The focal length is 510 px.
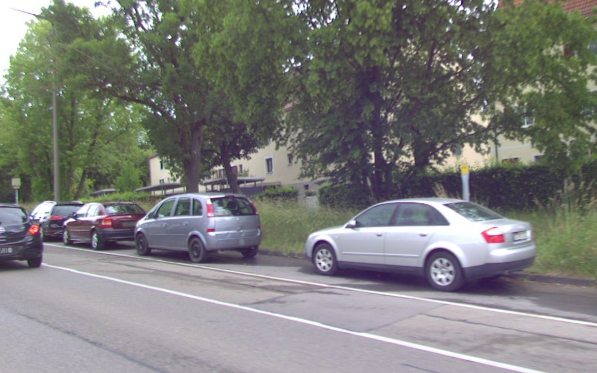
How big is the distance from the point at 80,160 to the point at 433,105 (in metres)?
34.4

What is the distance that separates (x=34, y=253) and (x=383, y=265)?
7.20 m

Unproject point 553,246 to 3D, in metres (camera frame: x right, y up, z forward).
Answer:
(4.65, -1.07, 8.87)

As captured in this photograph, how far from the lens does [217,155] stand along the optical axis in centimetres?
3675

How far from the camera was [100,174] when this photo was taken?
259 feet

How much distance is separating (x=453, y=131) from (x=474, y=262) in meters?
8.39

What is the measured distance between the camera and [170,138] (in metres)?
28.9

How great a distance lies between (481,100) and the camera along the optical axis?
14788 millimetres

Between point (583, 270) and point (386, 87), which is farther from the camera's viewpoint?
point (386, 87)

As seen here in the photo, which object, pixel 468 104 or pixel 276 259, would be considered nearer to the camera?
pixel 276 259

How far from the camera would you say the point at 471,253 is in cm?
734

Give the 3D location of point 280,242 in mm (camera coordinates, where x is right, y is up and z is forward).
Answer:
(-455, -1495, 13947)

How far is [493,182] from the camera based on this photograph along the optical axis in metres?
20.1

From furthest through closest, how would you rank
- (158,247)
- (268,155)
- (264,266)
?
(268,155) > (158,247) > (264,266)

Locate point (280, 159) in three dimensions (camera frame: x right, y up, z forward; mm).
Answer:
(-1509, 2275, 45263)

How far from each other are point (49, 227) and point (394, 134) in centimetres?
870

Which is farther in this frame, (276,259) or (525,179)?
(525,179)

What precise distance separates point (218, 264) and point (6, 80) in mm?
37759

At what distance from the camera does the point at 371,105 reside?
43.7ft

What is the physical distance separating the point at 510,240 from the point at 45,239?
9.20 metres

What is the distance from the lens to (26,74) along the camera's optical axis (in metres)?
39.9

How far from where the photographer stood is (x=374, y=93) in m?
14.4

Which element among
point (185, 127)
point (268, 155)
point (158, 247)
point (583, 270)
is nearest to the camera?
point (583, 270)
